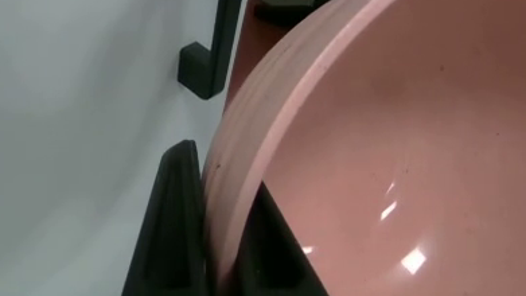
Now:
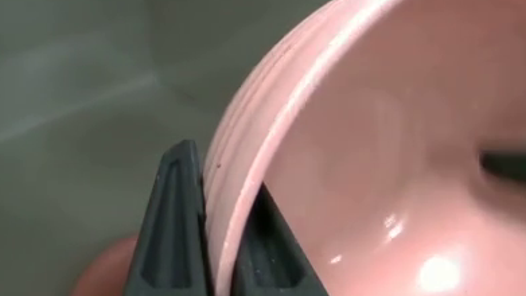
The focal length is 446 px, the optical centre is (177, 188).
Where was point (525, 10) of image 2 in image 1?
out of view
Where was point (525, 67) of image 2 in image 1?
out of view
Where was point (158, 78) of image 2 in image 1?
out of view
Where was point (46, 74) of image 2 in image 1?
out of view
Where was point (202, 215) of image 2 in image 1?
on the gripper
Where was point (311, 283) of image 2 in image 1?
on the gripper
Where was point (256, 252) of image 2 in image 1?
on the gripper
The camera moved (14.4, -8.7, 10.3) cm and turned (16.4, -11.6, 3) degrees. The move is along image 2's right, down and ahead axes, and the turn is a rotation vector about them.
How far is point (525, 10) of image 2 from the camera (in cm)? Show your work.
In image 1: out of view, so can't triangulate
Depth by eye ≈ 11.8 cm
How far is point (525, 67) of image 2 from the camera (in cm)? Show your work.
In image 1: out of view, so can't triangulate
Depth by eye ≈ 13.2 cm
